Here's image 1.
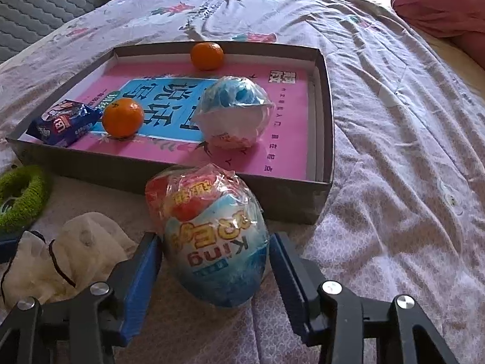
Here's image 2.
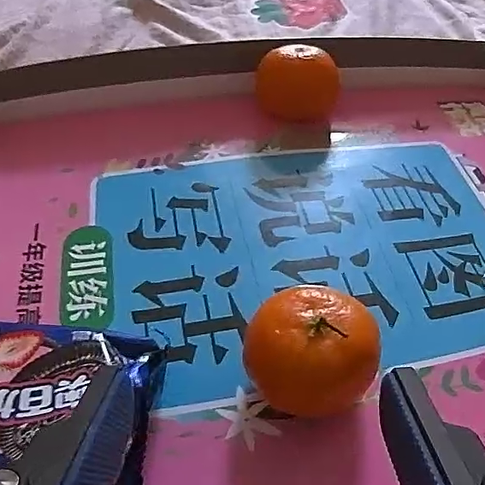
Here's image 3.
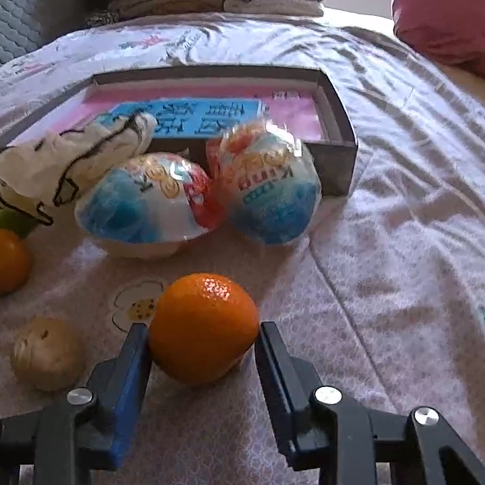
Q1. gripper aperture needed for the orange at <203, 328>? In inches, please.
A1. 1.3

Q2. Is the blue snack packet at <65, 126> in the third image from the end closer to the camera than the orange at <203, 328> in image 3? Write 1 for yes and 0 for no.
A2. 0

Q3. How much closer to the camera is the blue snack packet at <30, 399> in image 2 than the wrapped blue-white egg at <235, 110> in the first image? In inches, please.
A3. 1.2

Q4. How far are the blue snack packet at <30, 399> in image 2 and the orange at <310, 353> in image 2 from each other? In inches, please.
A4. 2.9

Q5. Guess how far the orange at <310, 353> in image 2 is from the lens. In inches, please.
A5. 5.3

